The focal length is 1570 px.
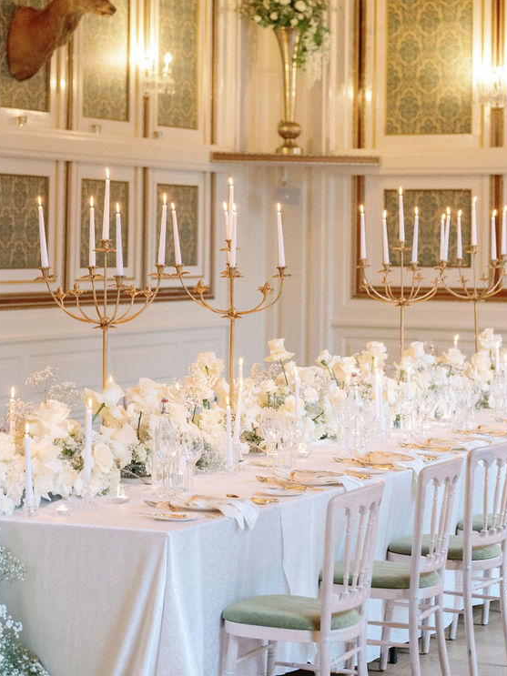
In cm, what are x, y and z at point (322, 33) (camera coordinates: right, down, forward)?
(51, -225, 1150)

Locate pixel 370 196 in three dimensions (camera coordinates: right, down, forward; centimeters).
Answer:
(88, -107, 1181)

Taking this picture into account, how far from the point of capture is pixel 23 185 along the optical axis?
9.55 metres

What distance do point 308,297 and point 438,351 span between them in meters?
1.14

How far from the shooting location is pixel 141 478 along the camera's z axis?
19.7 ft

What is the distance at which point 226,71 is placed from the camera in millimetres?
11505

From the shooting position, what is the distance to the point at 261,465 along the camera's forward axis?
21.4ft

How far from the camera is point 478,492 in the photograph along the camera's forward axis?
7462 mm

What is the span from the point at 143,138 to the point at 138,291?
1.40m

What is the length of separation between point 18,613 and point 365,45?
7.50m

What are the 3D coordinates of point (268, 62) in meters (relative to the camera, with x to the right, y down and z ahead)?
(0.11, -2.09, 11.82)

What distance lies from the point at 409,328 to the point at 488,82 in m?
1.89

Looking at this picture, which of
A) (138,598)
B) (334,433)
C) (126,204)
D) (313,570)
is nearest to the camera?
(138,598)

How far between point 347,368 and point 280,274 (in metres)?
1.45

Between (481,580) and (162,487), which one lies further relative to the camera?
(481,580)

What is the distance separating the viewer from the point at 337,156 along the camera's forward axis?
11.4m

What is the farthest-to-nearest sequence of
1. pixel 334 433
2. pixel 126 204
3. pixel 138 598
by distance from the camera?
pixel 126 204 → pixel 334 433 → pixel 138 598

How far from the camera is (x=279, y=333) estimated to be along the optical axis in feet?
39.4

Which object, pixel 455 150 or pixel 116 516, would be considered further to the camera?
pixel 455 150

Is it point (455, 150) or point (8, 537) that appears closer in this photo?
point (8, 537)

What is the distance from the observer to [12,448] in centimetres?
518

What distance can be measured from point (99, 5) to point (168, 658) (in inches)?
210

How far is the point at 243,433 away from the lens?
679 centimetres
